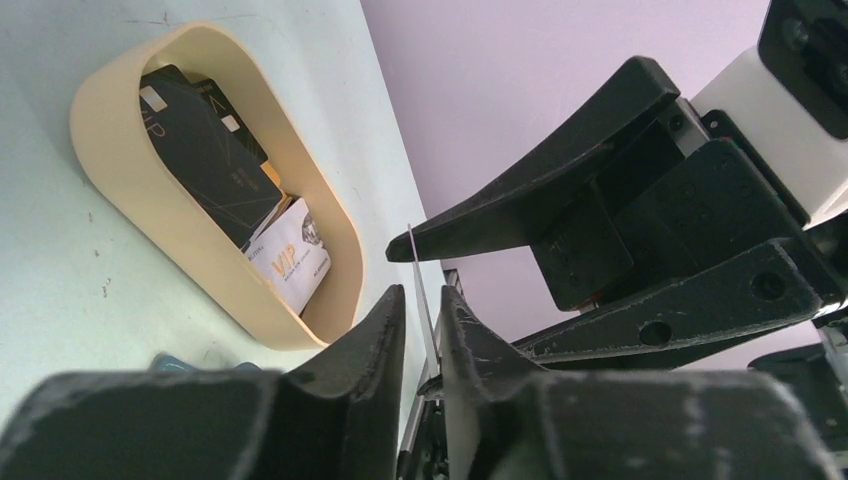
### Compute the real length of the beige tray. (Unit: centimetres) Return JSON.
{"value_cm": 16}

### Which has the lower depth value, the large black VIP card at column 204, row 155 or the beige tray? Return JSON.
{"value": "beige tray"}

